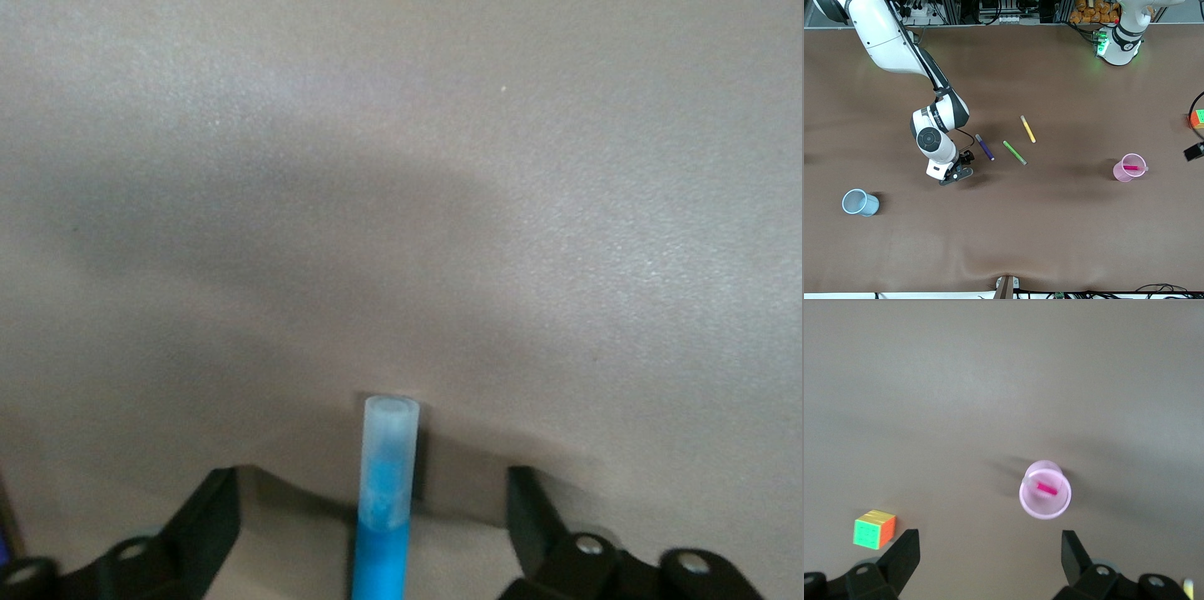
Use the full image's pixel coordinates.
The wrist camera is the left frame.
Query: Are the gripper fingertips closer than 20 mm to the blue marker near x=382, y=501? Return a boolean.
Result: False
